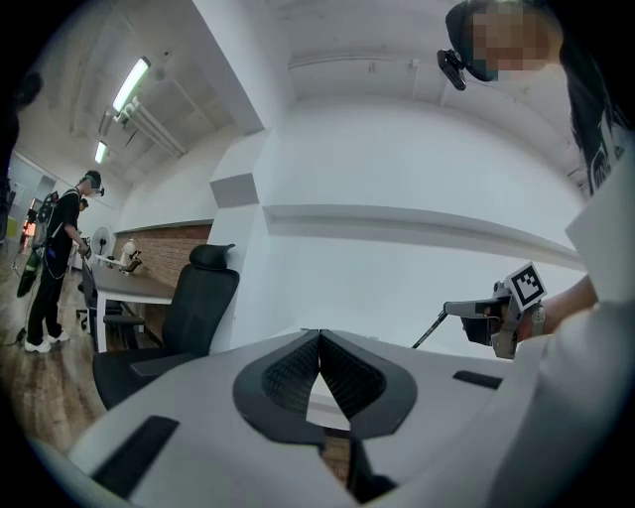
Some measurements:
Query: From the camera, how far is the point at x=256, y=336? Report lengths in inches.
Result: 35.2 inches
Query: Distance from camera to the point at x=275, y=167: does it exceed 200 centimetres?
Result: no
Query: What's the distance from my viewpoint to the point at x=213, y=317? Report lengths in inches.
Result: 23.0 inches
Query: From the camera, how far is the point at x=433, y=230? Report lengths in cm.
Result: 83.8 centimetres
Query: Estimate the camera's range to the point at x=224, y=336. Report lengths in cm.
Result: 72.0 centimetres
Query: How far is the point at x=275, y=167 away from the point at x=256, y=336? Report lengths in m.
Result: 1.245 metres
